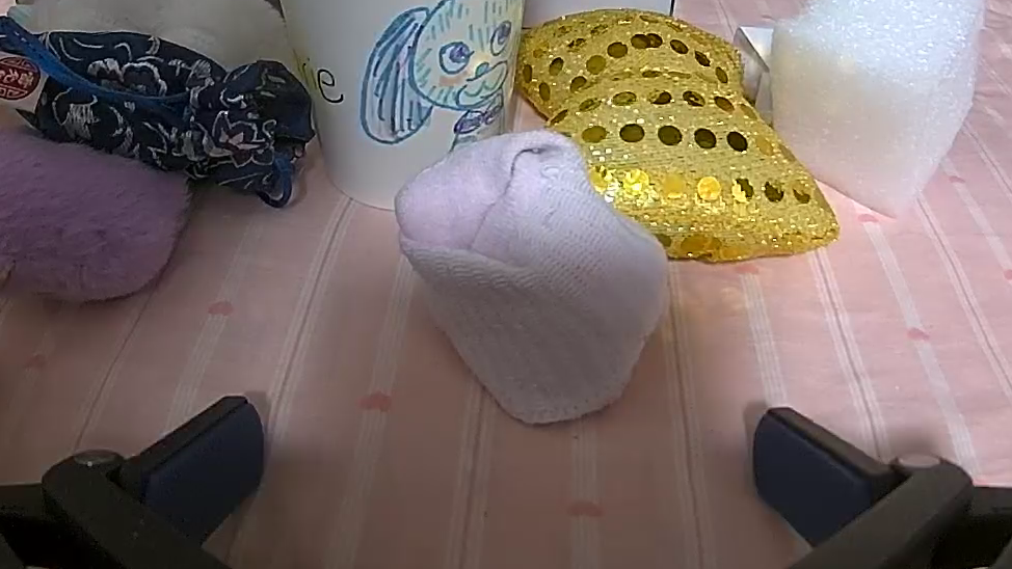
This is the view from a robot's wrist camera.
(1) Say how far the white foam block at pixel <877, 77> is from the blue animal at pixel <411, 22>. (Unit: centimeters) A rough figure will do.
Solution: The distance is about 12 cm.
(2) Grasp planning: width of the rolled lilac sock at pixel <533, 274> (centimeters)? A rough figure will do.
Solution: I'd say 6 cm.
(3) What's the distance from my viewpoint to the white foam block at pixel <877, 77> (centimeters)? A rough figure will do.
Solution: Somewhere near 18 cm.
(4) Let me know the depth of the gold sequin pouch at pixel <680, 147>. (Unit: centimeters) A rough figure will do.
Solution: It's 19 cm away.
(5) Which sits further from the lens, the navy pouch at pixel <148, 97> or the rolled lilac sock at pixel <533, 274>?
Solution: The more distant is the navy pouch.
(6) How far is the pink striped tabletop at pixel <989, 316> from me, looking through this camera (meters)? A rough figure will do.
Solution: Estimated at 0.18 m.
